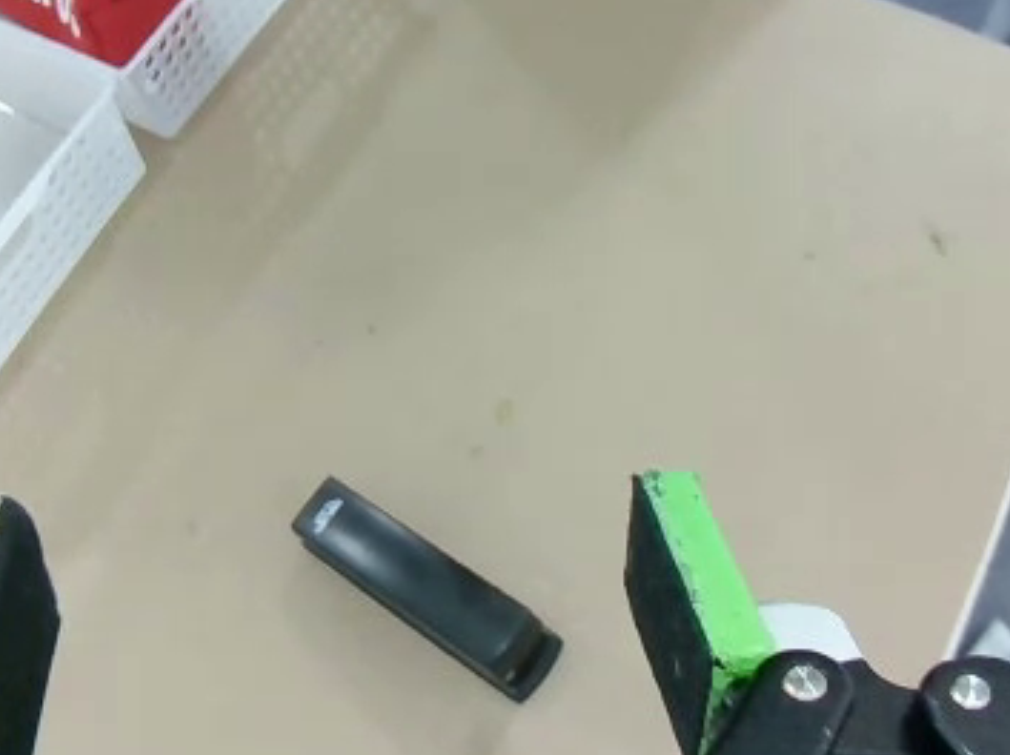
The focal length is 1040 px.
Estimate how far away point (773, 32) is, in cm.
54.0
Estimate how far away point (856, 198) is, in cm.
48.4
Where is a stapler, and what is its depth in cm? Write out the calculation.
Pixel: (430, 590)
Edges: (306, 502), (545, 673)
Apparent size = sqrt((545 - 306)**2 + (673 - 502)**2) = 294 px
Physical size ~ 11.9 cm
Depth = focal length * physical size / apparent size = 1040 * 11.9 / 294 = 42.1 cm
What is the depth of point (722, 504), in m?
0.424
